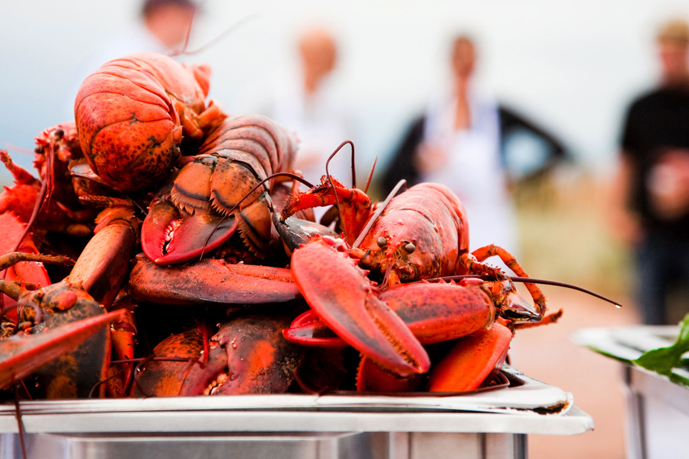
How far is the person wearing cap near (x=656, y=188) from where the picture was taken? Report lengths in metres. 4.35 meters from the camera.
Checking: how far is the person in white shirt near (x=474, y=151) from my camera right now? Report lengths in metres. It's about 4.26 meters away.
